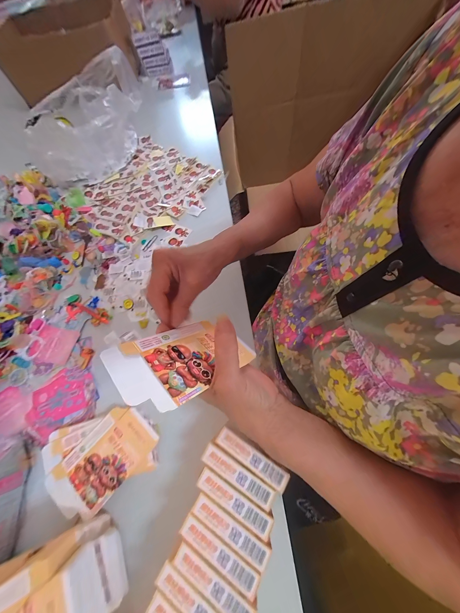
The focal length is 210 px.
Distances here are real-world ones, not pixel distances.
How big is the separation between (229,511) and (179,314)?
0.222 metres

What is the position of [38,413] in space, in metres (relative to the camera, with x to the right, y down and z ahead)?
(-0.309, 0.173, 0.332)

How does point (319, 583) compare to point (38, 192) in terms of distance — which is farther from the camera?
point (38, 192)

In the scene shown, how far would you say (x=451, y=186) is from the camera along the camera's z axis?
12.1cm

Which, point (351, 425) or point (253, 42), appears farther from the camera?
point (253, 42)

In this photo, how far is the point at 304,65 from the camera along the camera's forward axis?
1.910 ft

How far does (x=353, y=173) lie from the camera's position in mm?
205

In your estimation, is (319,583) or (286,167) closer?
(319,583)

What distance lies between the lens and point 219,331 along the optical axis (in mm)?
186

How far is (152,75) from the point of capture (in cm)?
75.8

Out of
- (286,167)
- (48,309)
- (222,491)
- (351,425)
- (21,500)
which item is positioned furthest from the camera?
(286,167)

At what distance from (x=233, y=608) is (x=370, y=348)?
277 millimetres

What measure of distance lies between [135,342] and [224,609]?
26.8 centimetres

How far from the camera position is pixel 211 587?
0.202 metres

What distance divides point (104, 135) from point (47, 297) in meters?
0.387

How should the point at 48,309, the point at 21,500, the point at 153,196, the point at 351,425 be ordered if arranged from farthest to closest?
the point at 153,196
the point at 48,309
the point at 21,500
the point at 351,425

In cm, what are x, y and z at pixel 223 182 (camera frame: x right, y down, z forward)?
(-1.6, -31.2, 51.5)

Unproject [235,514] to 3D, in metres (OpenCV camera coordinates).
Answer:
(0.006, 0.225, 0.222)

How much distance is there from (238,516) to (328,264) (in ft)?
0.938

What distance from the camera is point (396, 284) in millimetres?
143

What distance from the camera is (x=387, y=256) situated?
151 millimetres

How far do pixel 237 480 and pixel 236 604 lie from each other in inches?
3.74

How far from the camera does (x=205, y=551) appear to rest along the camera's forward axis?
0.213m
